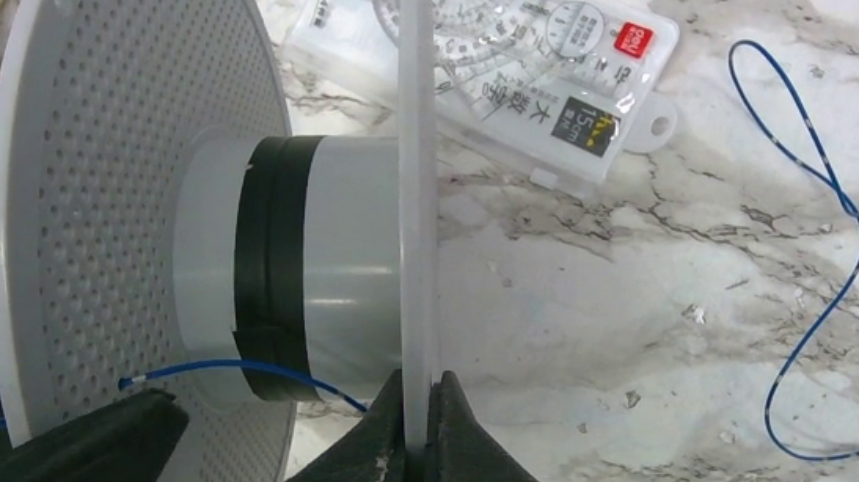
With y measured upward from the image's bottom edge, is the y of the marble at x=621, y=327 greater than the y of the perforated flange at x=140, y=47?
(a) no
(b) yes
a
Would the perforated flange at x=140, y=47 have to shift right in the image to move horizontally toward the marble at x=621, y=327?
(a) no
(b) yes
b
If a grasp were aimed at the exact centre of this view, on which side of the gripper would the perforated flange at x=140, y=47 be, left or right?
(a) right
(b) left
b
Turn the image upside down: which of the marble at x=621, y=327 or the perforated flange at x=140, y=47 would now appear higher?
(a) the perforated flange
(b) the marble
b
